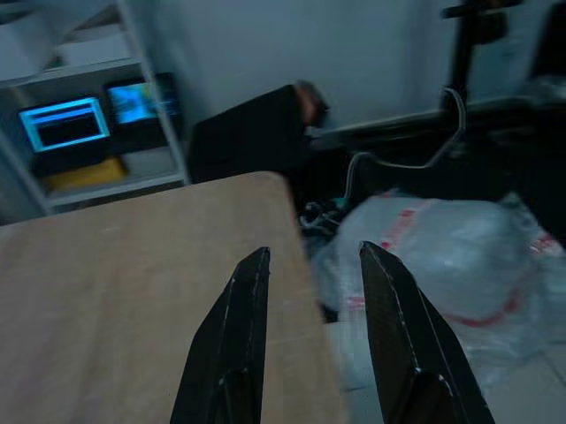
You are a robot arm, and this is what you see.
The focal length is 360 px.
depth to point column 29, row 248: 0.367 meters
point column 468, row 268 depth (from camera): 0.743 meters
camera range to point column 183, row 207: 0.358 meters
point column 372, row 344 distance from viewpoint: 0.090 meters
